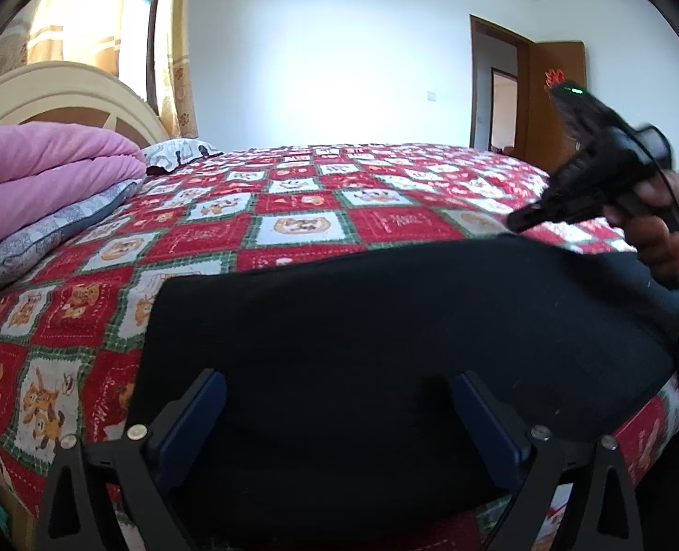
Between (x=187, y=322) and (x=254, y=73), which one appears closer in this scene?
(x=187, y=322)

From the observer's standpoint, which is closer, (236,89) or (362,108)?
(236,89)

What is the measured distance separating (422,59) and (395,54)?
259 millimetres

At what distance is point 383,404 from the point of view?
3.90 inches

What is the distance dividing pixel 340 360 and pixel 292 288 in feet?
0.144

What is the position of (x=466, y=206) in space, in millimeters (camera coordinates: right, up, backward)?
(169, 94, -346)

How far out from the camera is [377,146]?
133.2cm

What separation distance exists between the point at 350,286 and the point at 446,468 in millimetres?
93

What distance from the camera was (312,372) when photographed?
109 mm

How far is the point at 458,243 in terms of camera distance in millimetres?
174

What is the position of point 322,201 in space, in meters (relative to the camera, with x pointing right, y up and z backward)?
(-0.020, 0.089, -0.331)

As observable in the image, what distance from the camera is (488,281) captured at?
0.492 feet

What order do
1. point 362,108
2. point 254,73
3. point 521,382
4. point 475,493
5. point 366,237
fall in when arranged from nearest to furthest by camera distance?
point 475,493
point 521,382
point 366,237
point 254,73
point 362,108

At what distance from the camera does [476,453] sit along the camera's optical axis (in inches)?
3.08

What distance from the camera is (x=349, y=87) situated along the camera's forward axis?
6.507ft

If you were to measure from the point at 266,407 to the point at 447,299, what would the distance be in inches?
3.98

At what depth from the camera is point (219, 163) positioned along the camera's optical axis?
84.2 cm

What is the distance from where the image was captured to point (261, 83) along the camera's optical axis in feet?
6.038

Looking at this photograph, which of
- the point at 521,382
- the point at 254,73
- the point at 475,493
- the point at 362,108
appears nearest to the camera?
the point at 475,493

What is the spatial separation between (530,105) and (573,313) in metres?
3.356

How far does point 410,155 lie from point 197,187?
0.716 meters

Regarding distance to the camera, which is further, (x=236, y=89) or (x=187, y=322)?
(x=236, y=89)

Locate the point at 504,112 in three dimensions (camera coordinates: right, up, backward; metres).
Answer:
(2.663, 2.708, -3.488)
